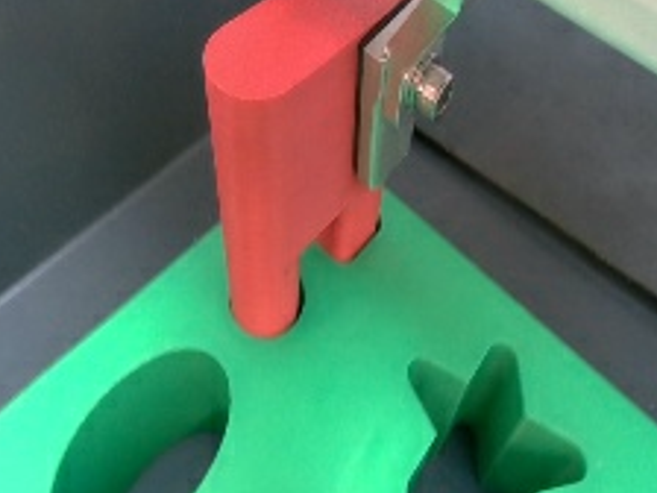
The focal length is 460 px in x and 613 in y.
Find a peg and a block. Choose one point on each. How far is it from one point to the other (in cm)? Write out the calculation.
Peg: at (271, 142), depth ≈ 10.6 cm
Block: at (335, 406), depth ≈ 14.5 cm
Difference in the image plane ≈ 6.0 cm
Depth difference = 14.5 - 10.6 = 3.9 cm
Total distance = √(difference in the image plane² + depth difference²) = √(6.0² + 3.9²) = 7.2 cm
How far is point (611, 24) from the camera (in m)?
0.066
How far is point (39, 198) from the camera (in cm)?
21.9
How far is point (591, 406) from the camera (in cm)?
14.9
